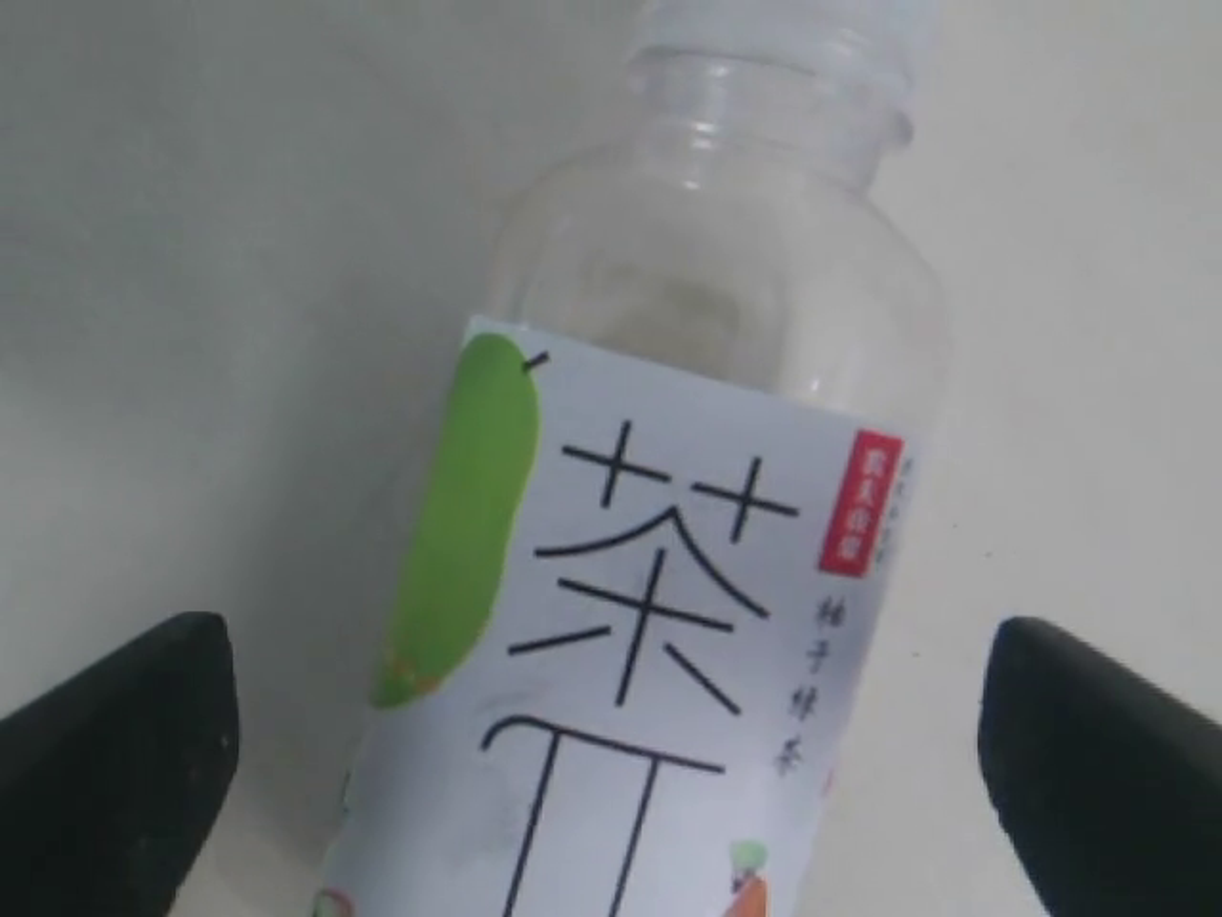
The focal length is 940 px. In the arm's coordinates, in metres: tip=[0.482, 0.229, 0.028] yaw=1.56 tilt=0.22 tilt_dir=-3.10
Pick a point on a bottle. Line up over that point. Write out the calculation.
Bottle: pixel (715, 325)
Where the gripper would land: (604, 673)
Offset right in the image ≈ 0.013 m
Offset up in the image ≈ 0.044 m
Image right, in the arm's axes = (cos(yaw), sin(yaw)) = (cos(1.56), sin(1.56)) = (0.011, 1.000)
Image up, in the arm's axes = (-sin(yaw), cos(yaw)) = (-1.000, 0.011)
Move = offset right × image right + offset up × image up = 0.013 × (0.011, 1.000) + 0.044 × (-1.000, 0.011) = (-0.044, 0.013) m
Target = tip + move = (0.482, 0.229) + (-0.044, 0.013) = (0.438, 0.242) m
Length of the move = √((-0.044)² + 0.013²) = 0.046 m
Lined up before the move (within 0.02 m)? 0.046 ≥ 0.02, so no
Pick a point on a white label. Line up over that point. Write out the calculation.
White label: pixel (631, 763)
Where the gripper would land: (604, 673)
Offset right in the image ≈ 0.003 m
Offset up in the image ≈ -0.005 m
Image right, in the arm's axes = (cos(yaw), sin(yaw)) = (cos(1.56), sin(1.56)) = (0.011, 1.000)
Image up, in the arm's axes = (-sin(yaw), cos(yaw)) = (-1.000, 0.011)
Move = offset right × image right + offset up × image up = 0.003 × (0.011, 1.000) + (-0.005) × (-1.000, 0.011) = (0.005, 0.003) m
Target = tip + move = (0.482, 0.229) + (0.005, 0.003) = (0.487, 0.232) m
Length of the move = √(0.005² + 0.003²) = 0.006 m
Lined up before the move (within 0.02 m)? 0.006 < 0.02, so yes
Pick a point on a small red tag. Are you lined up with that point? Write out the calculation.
Small red tag: pixel (873, 499)
Where the gripper would land: (604, 673)
Offset right in the image ≈ 0.030 m
Offset up in the image ≈ 0.025 m
Image right, in the arm's axes = (cos(yaw), sin(yaw)) = (cos(1.56), sin(1.56)) = (0.011, 1.000)
Image up, in the arm's axes = (-sin(yaw), cos(yaw)) = (-1.000, 0.011)
Move = offset right × image right + offset up × image up = 0.030 × (0.011, 1.000) + 0.025 × (-1.000, 0.011) = (-0.025, 0.030) m
Target = tip + move = (0.482, 0.229) + (-0.025, 0.030) = (0.457, 0.259) m
Length of the move = √((-0.025)² + 0.030²) = 0.039 m
Lined up (within 0.02 m)? 0.039 ≥ 0.02, so no
